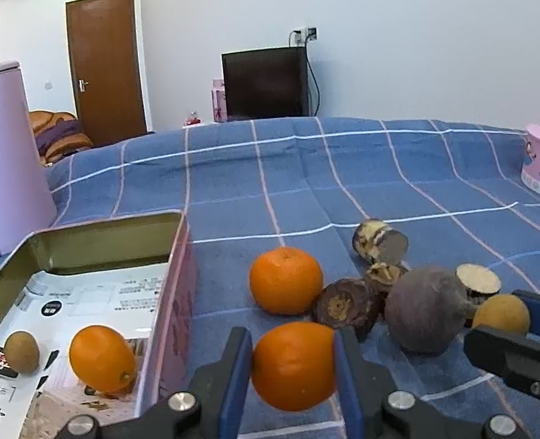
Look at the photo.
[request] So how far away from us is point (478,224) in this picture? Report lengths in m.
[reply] 0.293 meters
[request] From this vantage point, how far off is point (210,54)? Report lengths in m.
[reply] 2.445 meters
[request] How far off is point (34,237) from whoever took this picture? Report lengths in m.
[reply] 0.238 meters
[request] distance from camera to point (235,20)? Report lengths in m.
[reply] 2.059 meters
